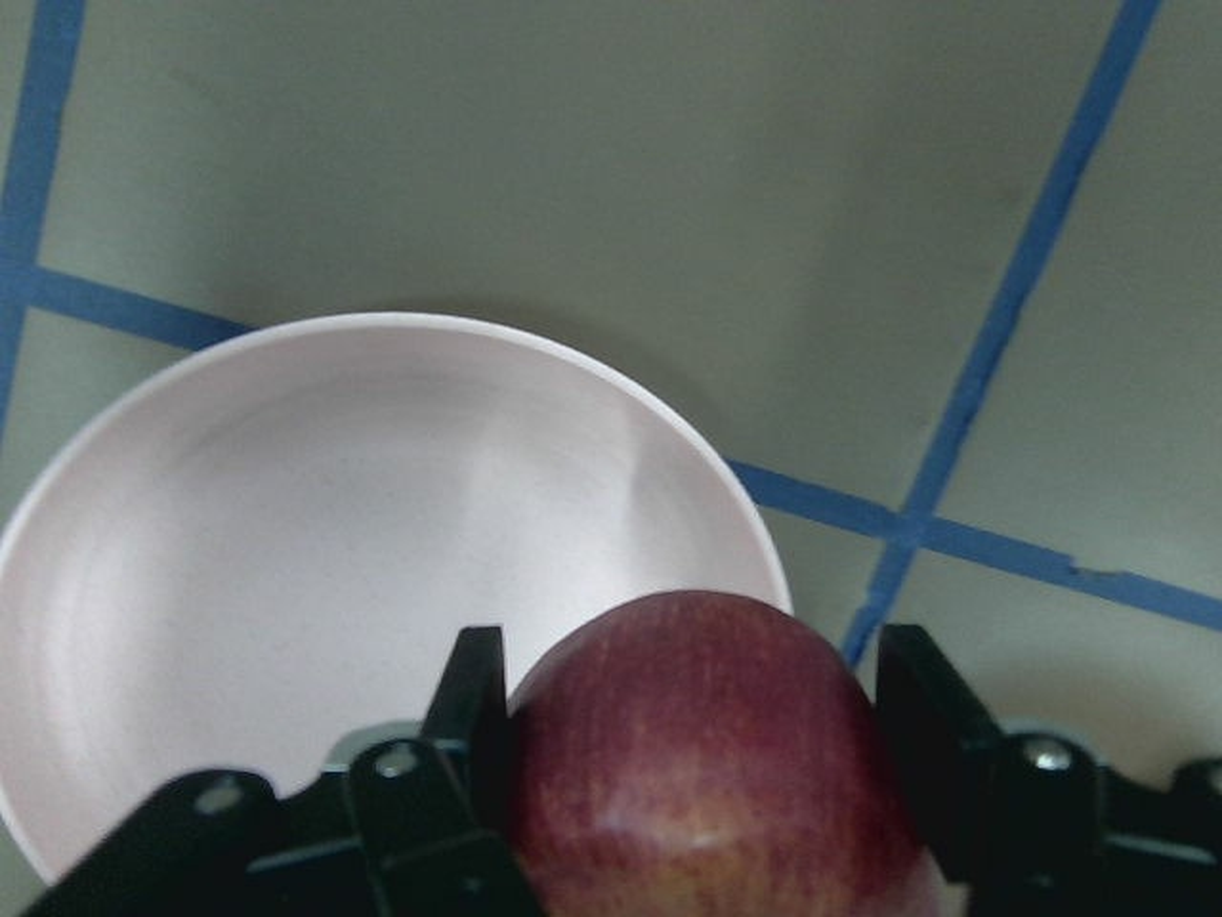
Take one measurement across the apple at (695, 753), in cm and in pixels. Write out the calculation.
Physical size ≈ 4.5 cm
Edges: (514, 753), (884, 753)
Size in pixels = 884 - 514 = 370 px
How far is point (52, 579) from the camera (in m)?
0.209
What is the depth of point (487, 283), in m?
0.222
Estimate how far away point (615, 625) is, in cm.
17.2
